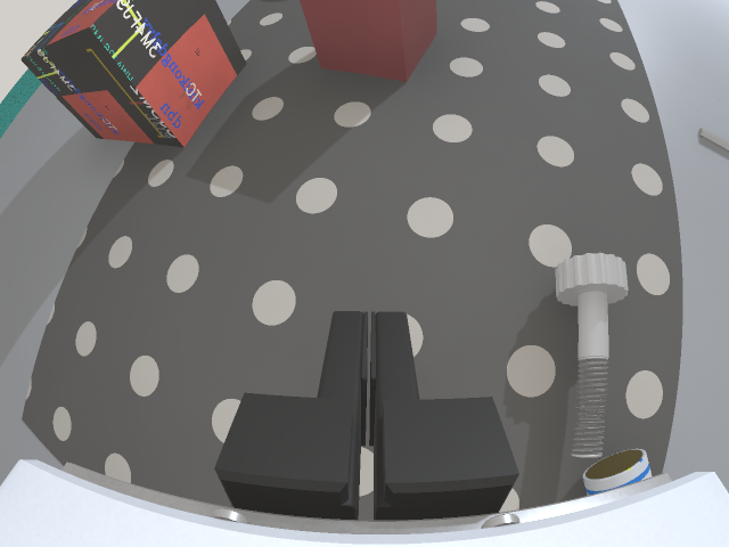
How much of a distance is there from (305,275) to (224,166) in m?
0.07

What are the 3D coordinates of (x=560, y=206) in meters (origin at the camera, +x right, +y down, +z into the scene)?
(0.074, -0.025, 0.123)

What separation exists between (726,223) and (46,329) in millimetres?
343

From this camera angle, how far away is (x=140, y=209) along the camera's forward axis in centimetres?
15.5

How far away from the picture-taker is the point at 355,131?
0.15 meters

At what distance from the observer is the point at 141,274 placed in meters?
0.14

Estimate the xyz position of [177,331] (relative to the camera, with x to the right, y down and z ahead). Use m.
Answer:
(-0.073, 0.022, 0.128)

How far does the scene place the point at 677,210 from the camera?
0.373ft

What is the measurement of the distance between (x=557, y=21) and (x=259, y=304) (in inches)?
9.18

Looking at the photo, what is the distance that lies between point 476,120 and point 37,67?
234 mm

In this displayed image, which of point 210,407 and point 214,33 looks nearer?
point 210,407

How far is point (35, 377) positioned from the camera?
0.433 feet

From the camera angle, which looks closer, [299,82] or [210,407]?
[210,407]

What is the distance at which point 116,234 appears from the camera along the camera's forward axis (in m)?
0.15

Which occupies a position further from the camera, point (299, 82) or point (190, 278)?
point (299, 82)

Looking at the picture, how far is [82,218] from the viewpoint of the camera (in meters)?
0.16

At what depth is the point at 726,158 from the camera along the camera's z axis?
4.65 inches
